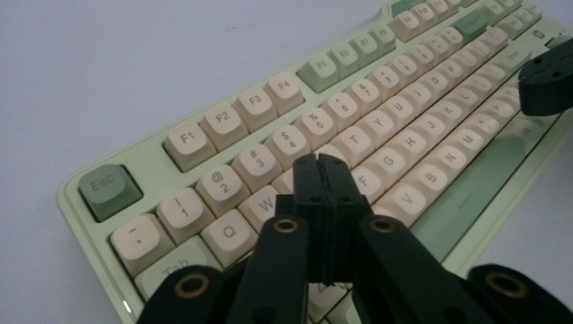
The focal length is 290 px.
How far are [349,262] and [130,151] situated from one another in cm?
10.9

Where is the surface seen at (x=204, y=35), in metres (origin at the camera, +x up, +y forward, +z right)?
(0.101, 0.234, -0.066)

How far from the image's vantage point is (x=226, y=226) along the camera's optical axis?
118mm

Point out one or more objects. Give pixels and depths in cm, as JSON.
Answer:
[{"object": "Esc key", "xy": [107, 188], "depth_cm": 11.5}, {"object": "keys", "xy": [377, 145], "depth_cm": 15.4}]

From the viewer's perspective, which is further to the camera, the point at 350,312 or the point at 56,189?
the point at 56,189

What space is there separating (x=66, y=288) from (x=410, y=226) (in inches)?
6.12

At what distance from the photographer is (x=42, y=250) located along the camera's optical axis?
13.7 centimetres

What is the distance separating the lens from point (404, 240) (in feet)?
0.213

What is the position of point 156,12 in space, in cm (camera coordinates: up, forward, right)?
(12.6, 24.5, -11.0)

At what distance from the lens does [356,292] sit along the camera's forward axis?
0.076 metres

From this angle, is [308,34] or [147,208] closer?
[147,208]

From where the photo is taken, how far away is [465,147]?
0.508ft

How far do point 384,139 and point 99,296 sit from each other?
15.4 centimetres

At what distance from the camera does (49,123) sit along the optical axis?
176 mm

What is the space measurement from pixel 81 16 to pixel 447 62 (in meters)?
0.278

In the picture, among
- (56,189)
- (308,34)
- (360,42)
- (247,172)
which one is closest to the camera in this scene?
(247,172)

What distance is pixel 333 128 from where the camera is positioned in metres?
0.150

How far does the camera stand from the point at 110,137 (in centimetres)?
17.4
